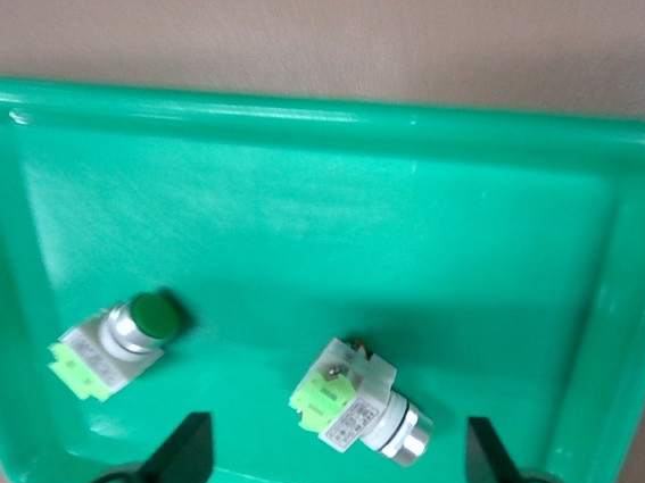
The distance from the gripper fingertips to the bright green plastic tray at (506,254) is what in inches? 3.9
